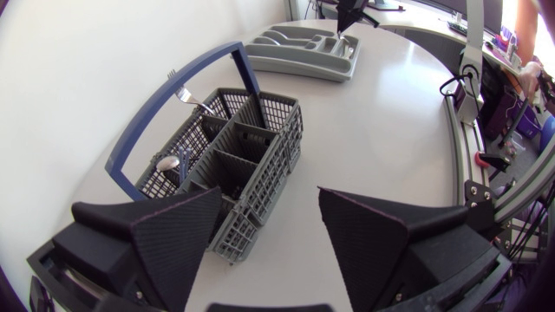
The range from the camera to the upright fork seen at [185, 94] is 28.0 cm.
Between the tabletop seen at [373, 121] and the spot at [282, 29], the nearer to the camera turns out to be the tabletop seen at [373, 121].
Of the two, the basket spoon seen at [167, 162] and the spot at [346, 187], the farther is the spot at [346, 187].
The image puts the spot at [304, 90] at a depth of 46.7 cm.
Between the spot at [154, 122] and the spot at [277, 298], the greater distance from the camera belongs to the spot at [154, 122].
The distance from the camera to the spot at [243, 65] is 24.6 cm.
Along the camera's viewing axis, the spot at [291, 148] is 28.1 cm out.
